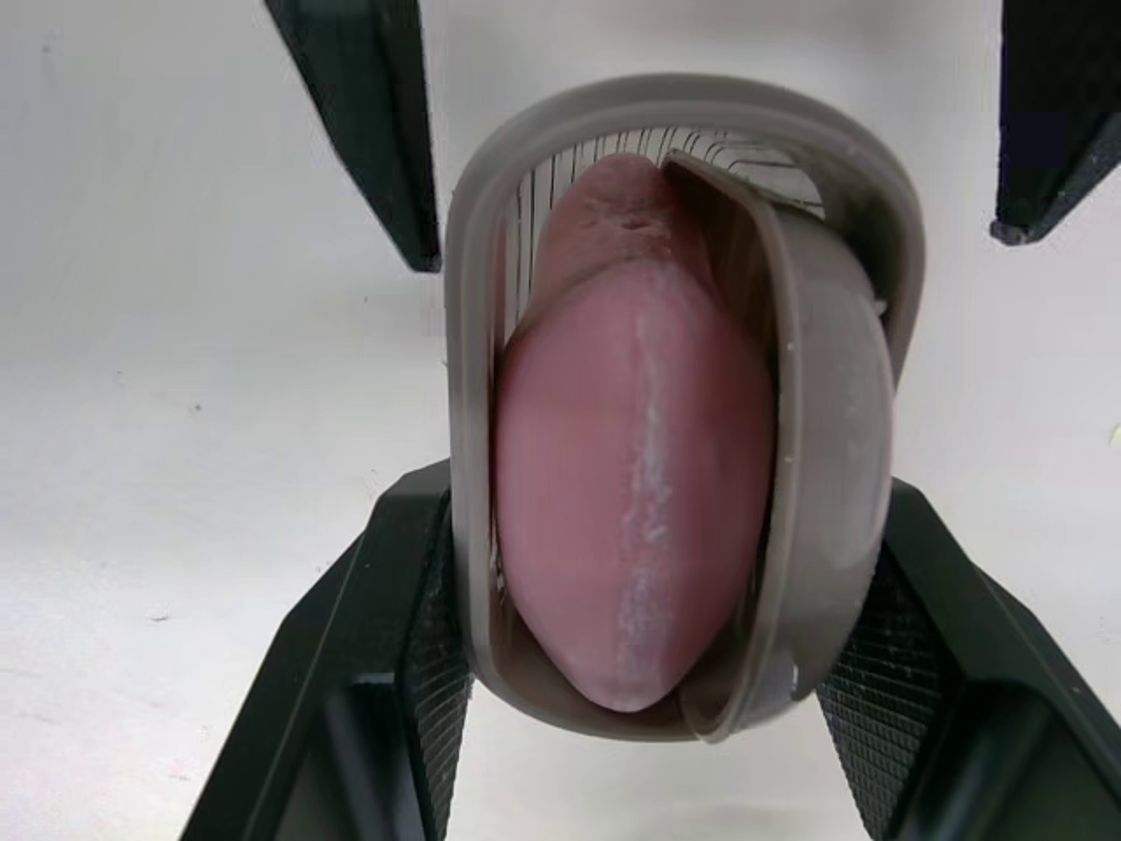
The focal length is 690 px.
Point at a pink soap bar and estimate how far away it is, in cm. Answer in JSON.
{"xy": [636, 428], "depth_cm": 5.5}
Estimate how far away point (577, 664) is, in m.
0.063
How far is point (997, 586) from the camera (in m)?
0.065
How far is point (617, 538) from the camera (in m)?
0.057
